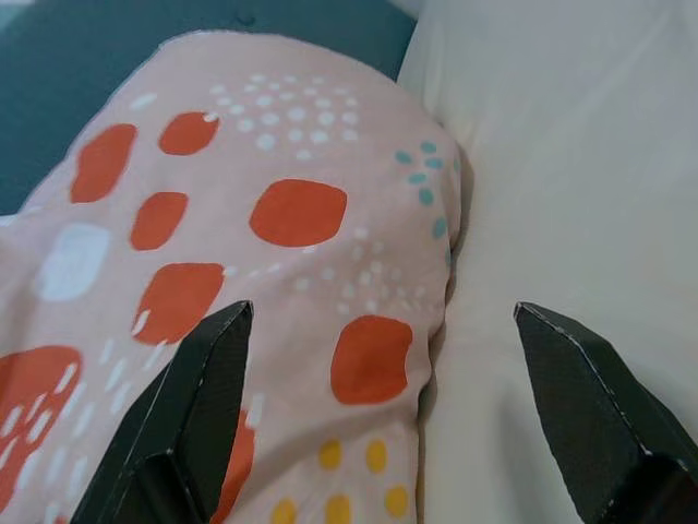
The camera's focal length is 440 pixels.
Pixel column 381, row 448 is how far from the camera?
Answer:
~224 mm
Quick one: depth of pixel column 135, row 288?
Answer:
~265 mm
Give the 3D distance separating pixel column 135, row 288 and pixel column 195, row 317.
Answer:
~54 mm
